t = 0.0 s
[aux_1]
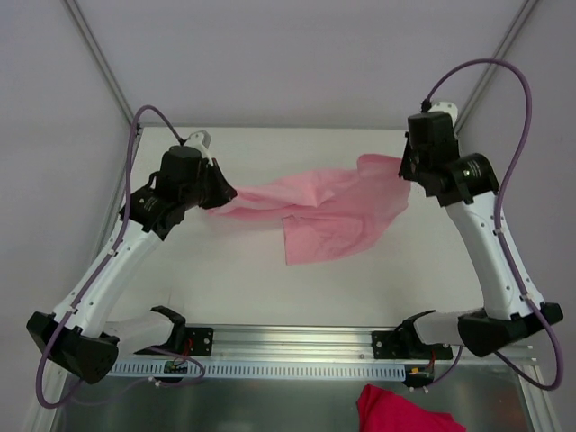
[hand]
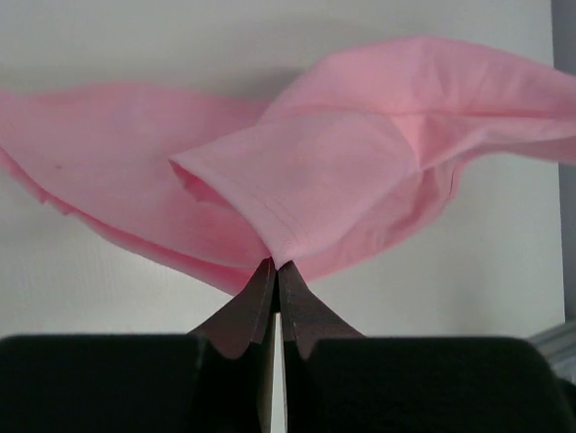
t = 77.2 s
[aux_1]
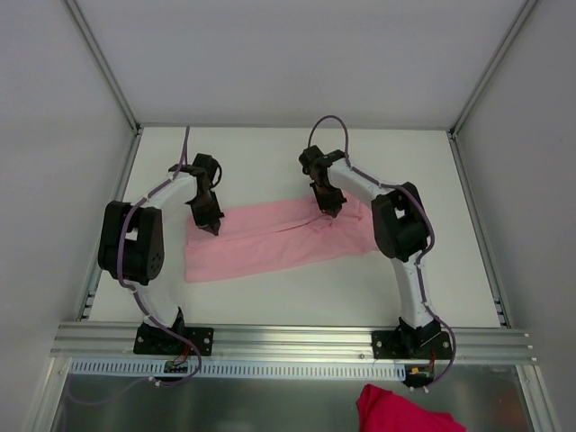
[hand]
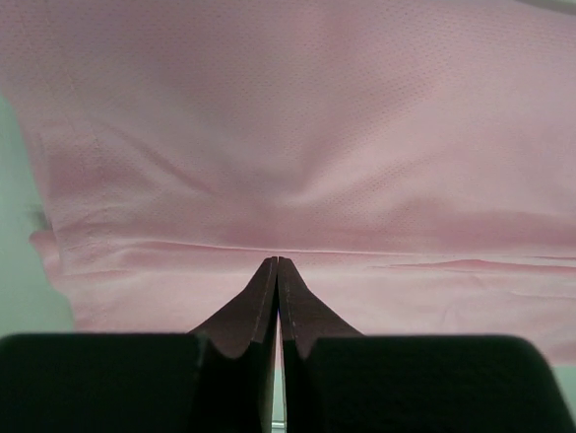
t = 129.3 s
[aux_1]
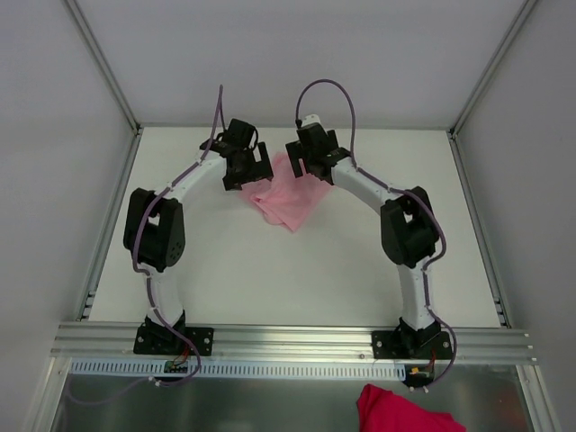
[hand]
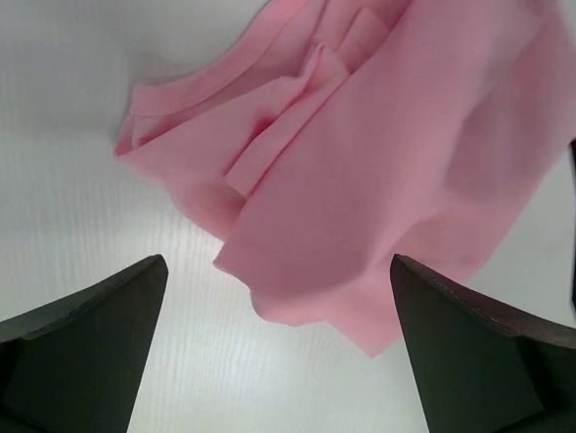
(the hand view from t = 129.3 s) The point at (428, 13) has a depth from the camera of 7 inches.
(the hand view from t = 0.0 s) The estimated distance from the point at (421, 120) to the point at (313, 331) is 11 inches.
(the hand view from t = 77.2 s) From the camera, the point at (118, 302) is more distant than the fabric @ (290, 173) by 2 inches.
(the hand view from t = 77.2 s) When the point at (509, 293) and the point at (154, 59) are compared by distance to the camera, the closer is the point at (154, 59).
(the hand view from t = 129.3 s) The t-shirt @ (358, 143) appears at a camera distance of 7 inches.
